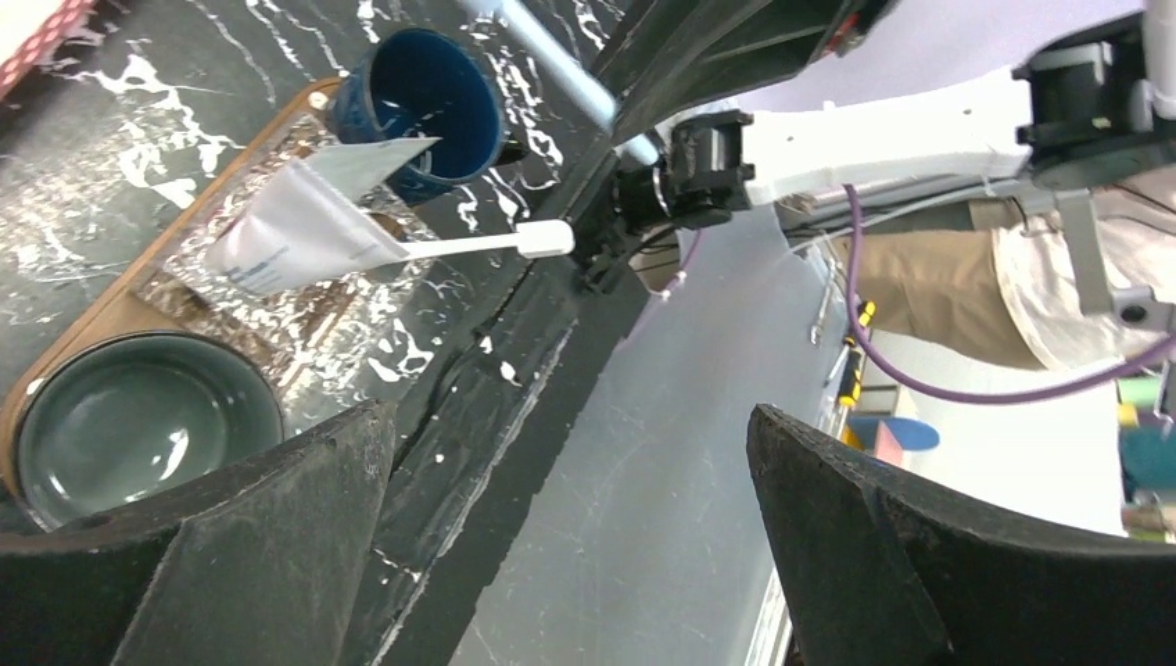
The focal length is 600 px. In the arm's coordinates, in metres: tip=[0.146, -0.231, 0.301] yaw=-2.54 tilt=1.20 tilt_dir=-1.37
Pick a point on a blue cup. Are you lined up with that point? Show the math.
Blue cup: at (418, 89)
Going straight down, the gripper lands at: (232, 421)
Offset right in the image ≈ 0.072 m
Offset up in the image ≈ 0.210 m
Image right, in the arm's axes = (cos(yaw), sin(yaw)) = (cos(-2.54), sin(-2.54)) = (-0.824, -0.566)
Image up, in the arm's axes = (-sin(yaw), cos(yaw)) = (0.566, -0.824)
Move = offset right × image right + offset up × image up = 0.072 × (-0.824, -0.566) + 0.210 × (0.566, -0.824) = (0.060, -0.214) m
Target = tip + move = (0.146, -0.231) + (0.060, -0.214) = (0.206, -0.445) m
Length of the move = √(0.060² + (-0.214)²) = 0.222 m
Lined up (within 0.02 m)? 0.222 ≥ 0.02, so no
